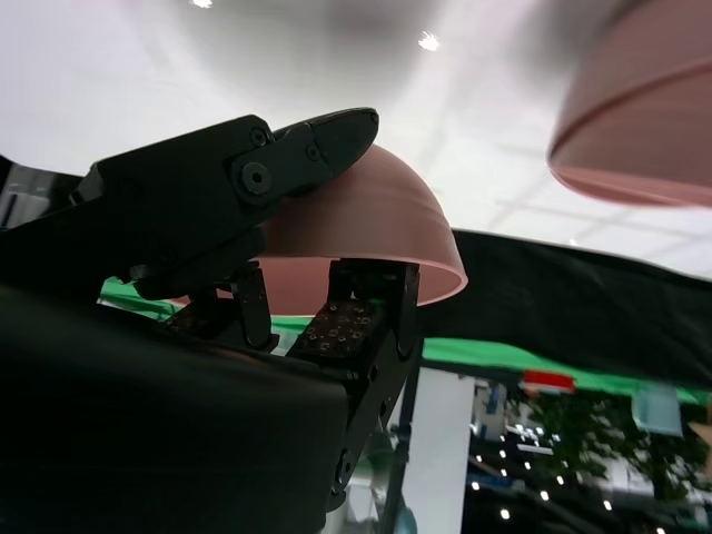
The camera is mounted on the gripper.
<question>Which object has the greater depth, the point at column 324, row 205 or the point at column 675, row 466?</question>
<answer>point at column 675, row 466</answer>
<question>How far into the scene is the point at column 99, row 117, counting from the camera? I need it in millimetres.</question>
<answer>331</answer>
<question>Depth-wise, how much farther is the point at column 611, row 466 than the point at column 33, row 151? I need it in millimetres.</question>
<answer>2457</answer>
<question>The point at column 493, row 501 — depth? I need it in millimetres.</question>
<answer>4014</answer>
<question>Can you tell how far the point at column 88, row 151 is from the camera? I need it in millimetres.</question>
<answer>402</answer>
